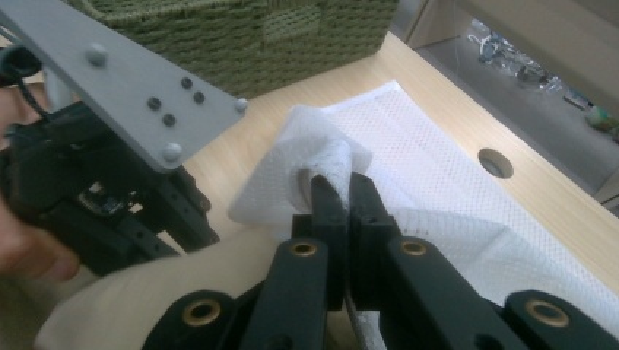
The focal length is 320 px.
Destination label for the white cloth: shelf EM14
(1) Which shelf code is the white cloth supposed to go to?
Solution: The white cloth should go to shelf EM14.
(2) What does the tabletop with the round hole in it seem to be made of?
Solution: Light wood or wood-look board
(3) Along the viewing direction, how far away is the point at (539, 136)?
Solution: 64.4 inches.
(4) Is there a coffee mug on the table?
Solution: No, there is no coffee mug on the table.
(5) Which has the lower depth value, the point at (73, 22) or the point at (440, 131)?
Solution: The point at (73, 22).
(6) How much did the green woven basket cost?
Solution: Can't tell from the photo
(7) What depth does the camera see the point at (413, 15) at?
Solution: 64.3 inches.
(8) Please tell me the depth of the white cloth at (440, 191) as seen from the camera.
Solution: 13.8 inches.
